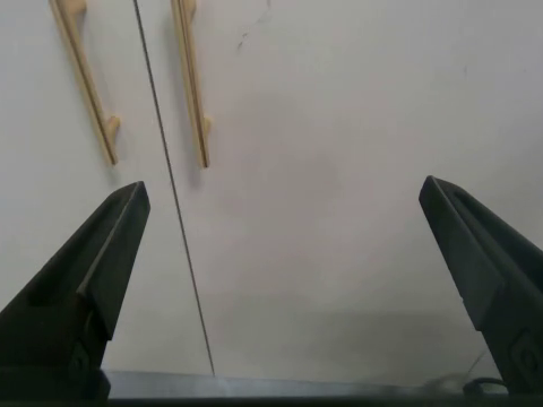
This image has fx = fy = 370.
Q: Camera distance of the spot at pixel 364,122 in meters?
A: 0.274 metres.
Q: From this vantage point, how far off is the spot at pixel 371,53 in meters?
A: 0.241 metres.
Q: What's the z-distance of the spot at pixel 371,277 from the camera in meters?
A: 0.396 metres.
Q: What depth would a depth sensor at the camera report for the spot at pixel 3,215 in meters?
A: 0.358 metres.
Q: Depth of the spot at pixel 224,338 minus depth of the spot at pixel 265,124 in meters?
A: 0.227 metres.
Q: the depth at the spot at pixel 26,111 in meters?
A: 0.279 metres.
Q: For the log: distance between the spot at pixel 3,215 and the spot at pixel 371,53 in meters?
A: 0.375 metres.
